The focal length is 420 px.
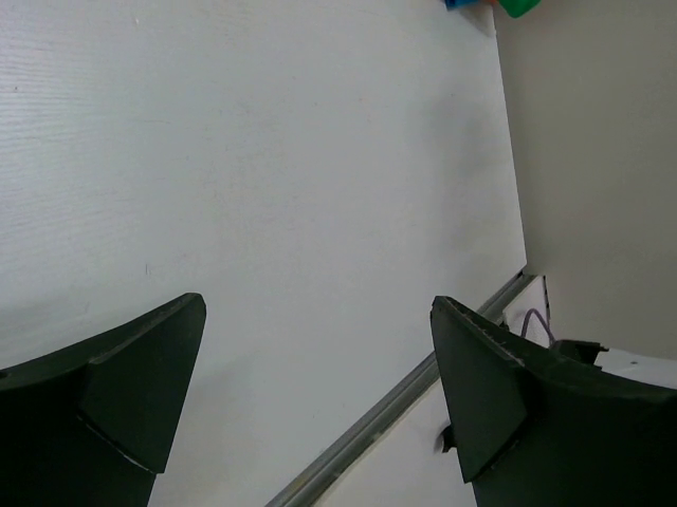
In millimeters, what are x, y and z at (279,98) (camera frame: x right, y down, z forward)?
(-40, -126, 327)

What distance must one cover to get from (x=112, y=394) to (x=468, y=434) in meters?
0.089

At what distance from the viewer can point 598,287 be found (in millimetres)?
701

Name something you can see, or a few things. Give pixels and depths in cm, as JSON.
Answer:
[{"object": "metal rail", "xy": [391, 401], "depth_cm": 43.9}]

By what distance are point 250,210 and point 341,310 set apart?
0.130 metres

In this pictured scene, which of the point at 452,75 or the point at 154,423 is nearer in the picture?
the point at 154,423

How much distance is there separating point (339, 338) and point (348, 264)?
0.224ft

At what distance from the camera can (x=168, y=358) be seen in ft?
0.393

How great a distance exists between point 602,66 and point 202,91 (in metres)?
0.604

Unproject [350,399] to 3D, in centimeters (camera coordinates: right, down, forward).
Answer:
(1.9, 13.4, 39.0)

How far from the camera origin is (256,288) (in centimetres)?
31.0

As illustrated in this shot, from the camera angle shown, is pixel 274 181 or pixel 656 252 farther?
pixel 656 252

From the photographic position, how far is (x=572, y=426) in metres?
0.062

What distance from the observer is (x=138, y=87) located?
0.810ft

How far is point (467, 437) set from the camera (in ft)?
0.363

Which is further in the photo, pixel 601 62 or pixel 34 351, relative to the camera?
pixel 601 62

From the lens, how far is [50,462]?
2.79 inches

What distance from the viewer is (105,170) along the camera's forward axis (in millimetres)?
234
